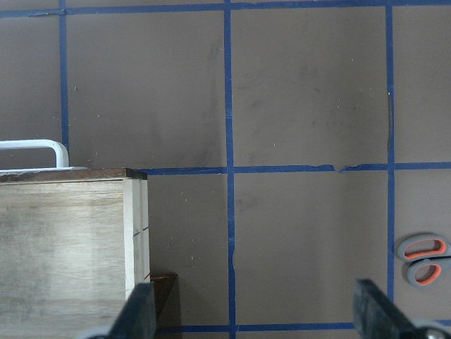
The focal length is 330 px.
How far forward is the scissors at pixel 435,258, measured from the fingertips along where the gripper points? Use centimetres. About 32.0 cm along the axis.
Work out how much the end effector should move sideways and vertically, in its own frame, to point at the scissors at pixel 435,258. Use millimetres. The sideways and vertical offset from the gripper's axis to the scissors at pixel 435,258 is 297 mm to the right and 106 mm down.
